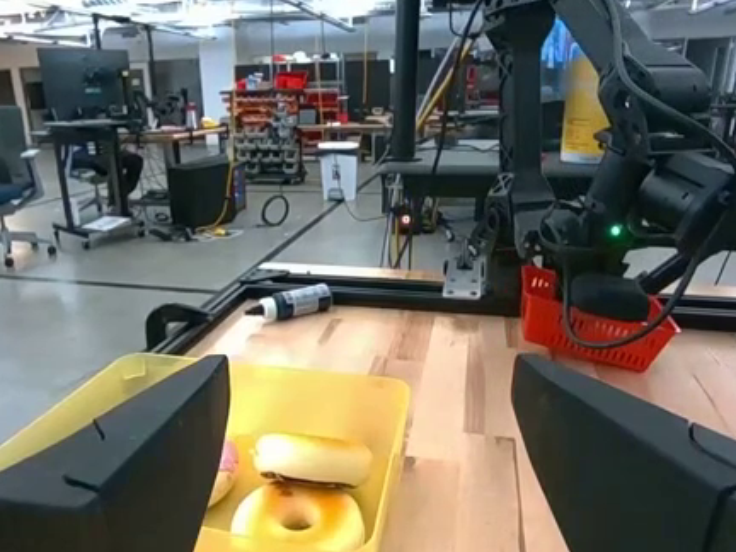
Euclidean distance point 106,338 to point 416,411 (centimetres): 255
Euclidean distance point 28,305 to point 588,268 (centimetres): 334
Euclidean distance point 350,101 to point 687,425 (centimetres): 557
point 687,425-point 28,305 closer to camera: point 687,425
